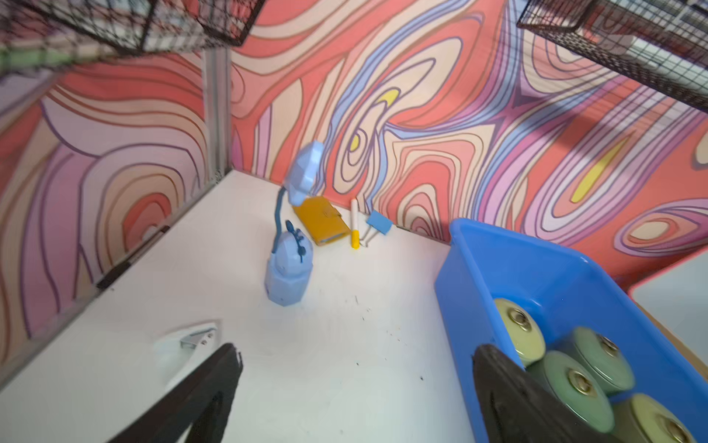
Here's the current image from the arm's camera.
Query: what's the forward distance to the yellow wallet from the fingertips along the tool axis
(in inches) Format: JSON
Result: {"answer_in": 14.5}
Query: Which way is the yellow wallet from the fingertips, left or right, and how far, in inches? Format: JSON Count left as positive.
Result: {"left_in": 2.6}
